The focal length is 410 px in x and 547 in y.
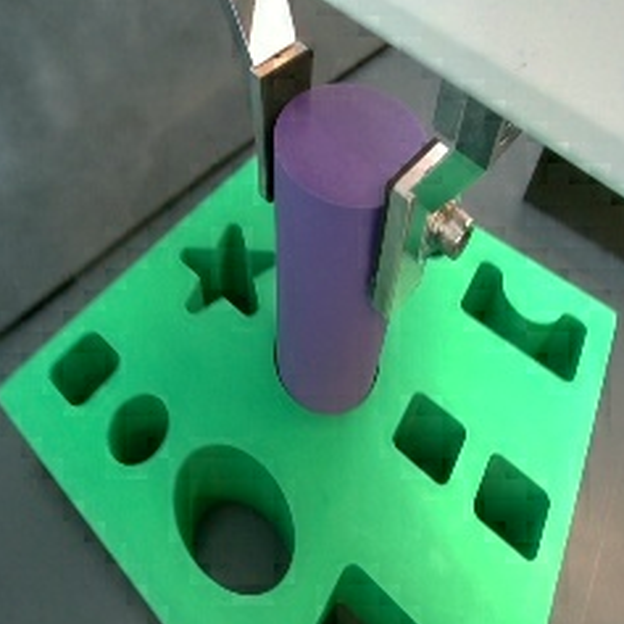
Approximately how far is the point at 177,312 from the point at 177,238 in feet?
0.141

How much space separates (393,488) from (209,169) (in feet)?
0.845

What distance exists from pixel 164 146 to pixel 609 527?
0.349 metres

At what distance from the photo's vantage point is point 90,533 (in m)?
0.206

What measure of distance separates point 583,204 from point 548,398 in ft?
0.615

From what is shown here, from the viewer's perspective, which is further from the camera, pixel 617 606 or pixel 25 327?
pixel 25 327

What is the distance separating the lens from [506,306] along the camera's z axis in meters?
0.234

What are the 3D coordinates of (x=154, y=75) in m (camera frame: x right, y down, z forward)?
(-0.124, -0.139, 0.320)

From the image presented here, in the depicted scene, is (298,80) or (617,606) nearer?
(298,80)

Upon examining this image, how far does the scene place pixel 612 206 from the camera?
1.030ft

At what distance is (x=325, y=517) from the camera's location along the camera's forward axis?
0.168m

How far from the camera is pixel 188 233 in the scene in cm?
24.6

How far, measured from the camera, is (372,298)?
143 mm

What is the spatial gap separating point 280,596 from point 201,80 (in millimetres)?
306

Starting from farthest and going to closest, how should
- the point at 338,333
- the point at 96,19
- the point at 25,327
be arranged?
the point at 96,19 → the point at 25,327 → the point at 338,333

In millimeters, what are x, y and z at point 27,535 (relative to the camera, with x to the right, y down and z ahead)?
(-144, 85, 204)

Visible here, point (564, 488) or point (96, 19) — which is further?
point (96, 19)

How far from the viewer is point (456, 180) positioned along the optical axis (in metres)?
0.101

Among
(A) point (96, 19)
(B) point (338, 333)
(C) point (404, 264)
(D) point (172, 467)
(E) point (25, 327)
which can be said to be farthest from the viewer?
(A) point (96, 19)

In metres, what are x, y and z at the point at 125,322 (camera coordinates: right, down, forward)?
(-0.097, 0.004, 0.212)

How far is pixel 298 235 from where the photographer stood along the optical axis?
0.129 m

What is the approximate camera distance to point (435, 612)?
15.2cm

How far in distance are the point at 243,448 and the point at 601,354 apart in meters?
0.188
